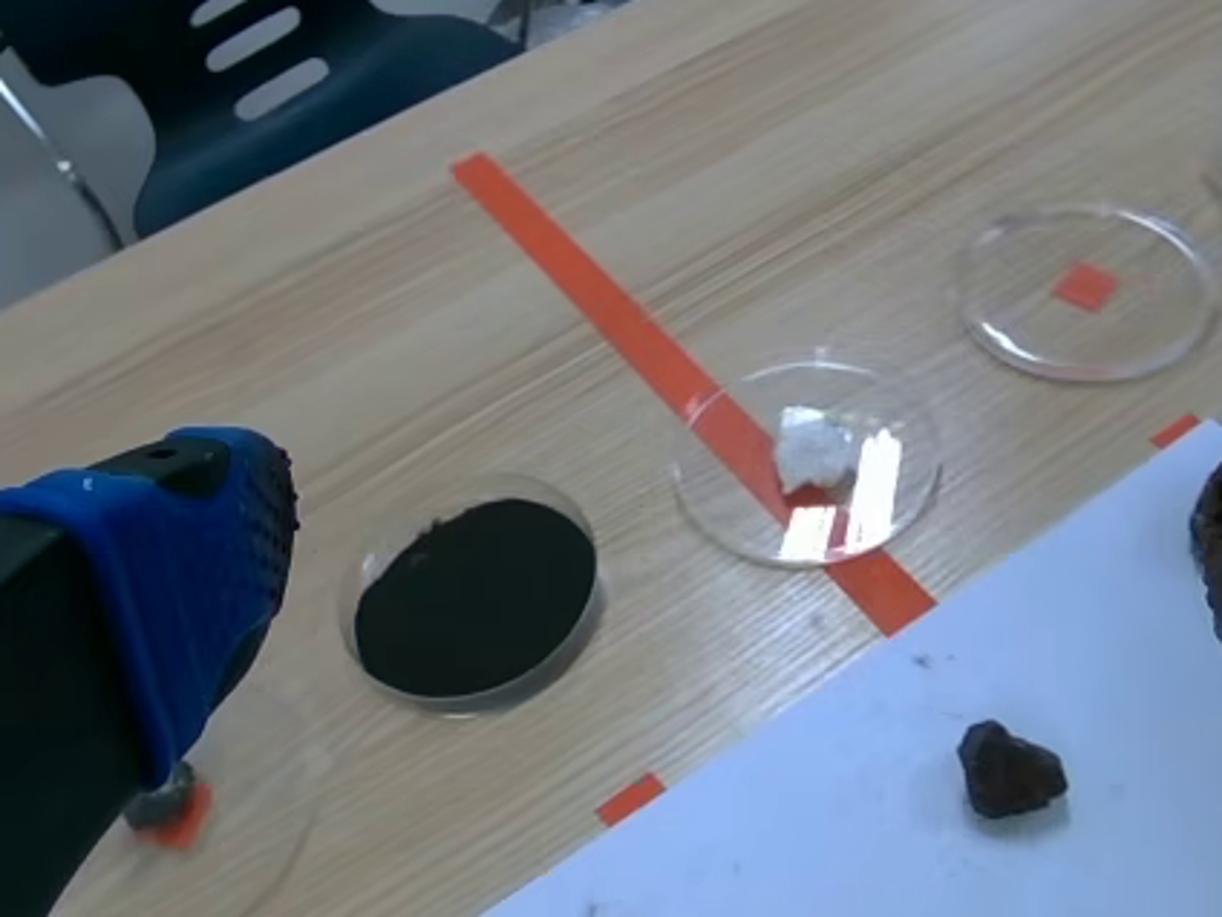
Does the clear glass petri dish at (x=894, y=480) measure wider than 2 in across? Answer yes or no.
yes
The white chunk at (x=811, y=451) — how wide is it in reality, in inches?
roughly 1.1 in
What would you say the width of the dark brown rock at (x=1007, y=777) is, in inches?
roughly 1.0 in
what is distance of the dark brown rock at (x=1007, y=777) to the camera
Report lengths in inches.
roughly 11.8 in
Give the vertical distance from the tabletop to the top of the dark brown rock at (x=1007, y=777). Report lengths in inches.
roughly 0.8 in
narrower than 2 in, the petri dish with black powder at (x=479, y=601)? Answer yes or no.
no
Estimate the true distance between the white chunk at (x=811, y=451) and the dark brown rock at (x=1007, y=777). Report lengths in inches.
roughly 5.1 in
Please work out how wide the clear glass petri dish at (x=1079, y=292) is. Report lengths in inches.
roughly 3.6 in
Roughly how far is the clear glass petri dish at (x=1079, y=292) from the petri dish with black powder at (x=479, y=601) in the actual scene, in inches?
roughly 9.9 in
